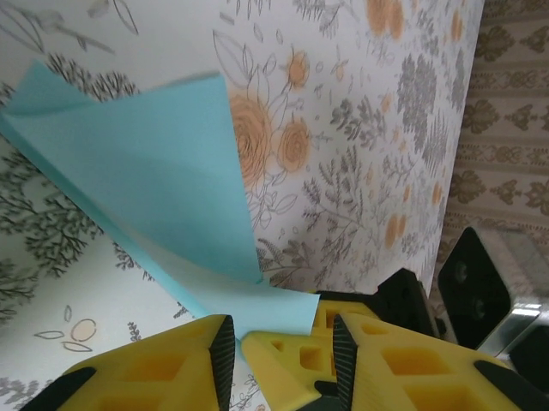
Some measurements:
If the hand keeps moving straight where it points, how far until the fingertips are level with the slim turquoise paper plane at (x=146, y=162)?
0.036 m from the fingertips.
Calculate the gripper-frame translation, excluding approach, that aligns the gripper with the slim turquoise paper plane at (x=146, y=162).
I'd say 0.045 m left and 0.037 m up.
